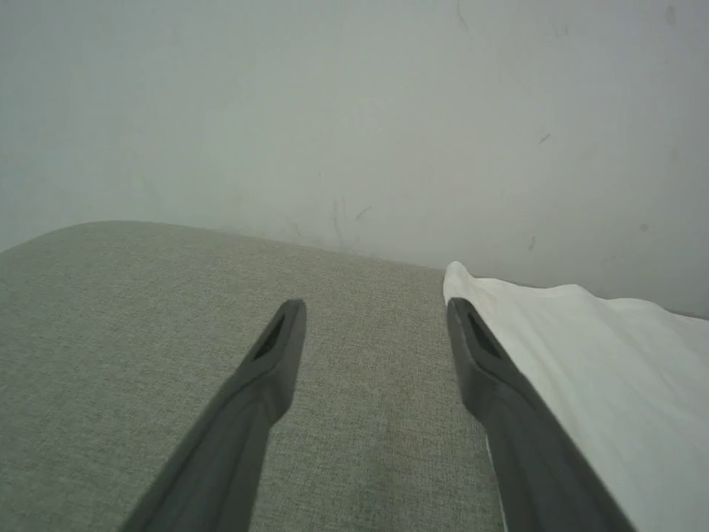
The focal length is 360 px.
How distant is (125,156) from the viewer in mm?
542

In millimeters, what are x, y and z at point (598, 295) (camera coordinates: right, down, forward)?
(342, 42, 479)

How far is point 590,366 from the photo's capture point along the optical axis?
23.1 cm

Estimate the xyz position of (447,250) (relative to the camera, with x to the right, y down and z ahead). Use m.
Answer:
(0.130, -0.021, 0.502)

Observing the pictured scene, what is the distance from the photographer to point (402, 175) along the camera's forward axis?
1.516 ft

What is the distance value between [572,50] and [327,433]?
16.48 inches

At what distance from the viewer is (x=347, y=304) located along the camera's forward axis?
290 millimetres

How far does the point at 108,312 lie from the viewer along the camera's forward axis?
10.45 inches

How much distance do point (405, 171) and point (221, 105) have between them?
0.247 m

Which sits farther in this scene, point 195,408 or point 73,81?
point 73,81

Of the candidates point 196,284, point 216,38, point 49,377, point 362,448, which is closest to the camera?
point 362,448

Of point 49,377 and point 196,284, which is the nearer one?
point 49,377

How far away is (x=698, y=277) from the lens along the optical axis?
1.418ft

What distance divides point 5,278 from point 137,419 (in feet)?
0.699

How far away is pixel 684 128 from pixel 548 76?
0.163m

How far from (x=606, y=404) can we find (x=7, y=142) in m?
0.821

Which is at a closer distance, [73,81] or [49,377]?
[49,377]

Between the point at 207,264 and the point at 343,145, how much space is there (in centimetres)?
22.7

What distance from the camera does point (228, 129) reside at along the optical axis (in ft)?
1.593

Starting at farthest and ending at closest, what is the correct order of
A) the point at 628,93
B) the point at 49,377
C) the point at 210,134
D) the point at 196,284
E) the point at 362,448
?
the point at 210,134, the point at 628,93, the point at 196,284, the point at 49,377, the point at 362,448

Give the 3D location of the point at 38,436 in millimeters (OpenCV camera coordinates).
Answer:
(-151, 81, 181)

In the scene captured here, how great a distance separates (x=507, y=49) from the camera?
359 mm

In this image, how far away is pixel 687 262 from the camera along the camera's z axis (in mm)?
427
